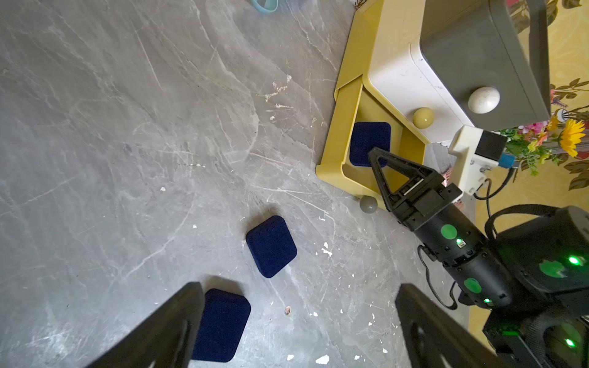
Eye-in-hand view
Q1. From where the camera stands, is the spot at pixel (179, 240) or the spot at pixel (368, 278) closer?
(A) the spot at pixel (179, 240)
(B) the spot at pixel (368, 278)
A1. (A)

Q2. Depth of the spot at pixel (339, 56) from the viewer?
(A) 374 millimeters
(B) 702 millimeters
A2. (A)

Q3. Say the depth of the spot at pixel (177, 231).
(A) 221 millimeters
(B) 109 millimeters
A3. (A)

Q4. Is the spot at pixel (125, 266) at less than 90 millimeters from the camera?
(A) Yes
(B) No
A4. (B)

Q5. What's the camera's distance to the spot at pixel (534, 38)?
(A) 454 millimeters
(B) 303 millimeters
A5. (B)

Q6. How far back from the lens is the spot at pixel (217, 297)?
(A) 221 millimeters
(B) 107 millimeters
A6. (A)

